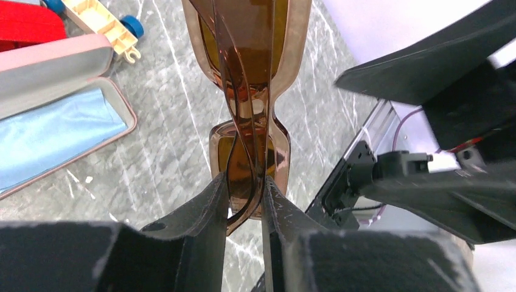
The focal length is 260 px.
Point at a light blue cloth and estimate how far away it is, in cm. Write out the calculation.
Pixel: (50, 133)
Edge pixels: (38, 108), (64, 162)
Apparent size = √((64 − 38)² + (162 − 108)²) = 60 px
True size ≈ 5.8 cm
Depth = focal length × true size / apparent size = 260 × 5.8 / 60 = 25.1 cm
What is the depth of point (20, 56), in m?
0.198
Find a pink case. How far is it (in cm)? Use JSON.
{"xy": [54, 69], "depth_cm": 23.0}
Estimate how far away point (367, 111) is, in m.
0.637
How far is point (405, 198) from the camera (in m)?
0.124
